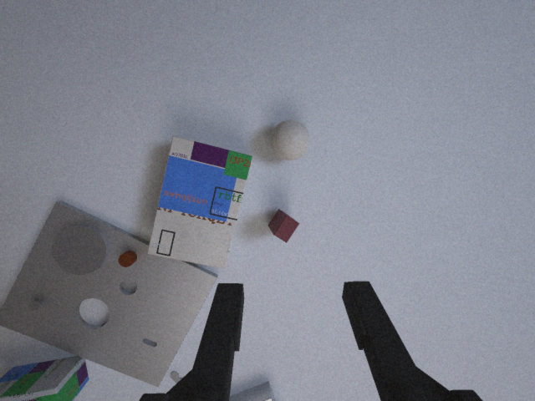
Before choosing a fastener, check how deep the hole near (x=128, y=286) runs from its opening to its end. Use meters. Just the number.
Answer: 0.007
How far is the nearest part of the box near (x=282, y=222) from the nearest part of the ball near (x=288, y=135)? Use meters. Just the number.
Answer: 0.055
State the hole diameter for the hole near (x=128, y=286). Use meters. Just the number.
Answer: 0.019
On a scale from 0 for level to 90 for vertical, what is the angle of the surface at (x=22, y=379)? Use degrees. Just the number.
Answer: 90
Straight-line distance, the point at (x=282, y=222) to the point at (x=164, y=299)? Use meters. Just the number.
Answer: 0.162
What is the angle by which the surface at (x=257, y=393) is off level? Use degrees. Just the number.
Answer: 90
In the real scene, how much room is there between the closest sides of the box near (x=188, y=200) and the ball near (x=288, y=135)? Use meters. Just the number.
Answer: 0.024
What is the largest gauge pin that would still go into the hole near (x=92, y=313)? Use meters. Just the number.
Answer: 0.036
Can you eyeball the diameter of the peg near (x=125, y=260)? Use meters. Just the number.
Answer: 0.015
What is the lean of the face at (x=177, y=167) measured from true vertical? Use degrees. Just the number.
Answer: 90
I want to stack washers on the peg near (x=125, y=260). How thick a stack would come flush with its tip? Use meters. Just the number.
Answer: 0.011
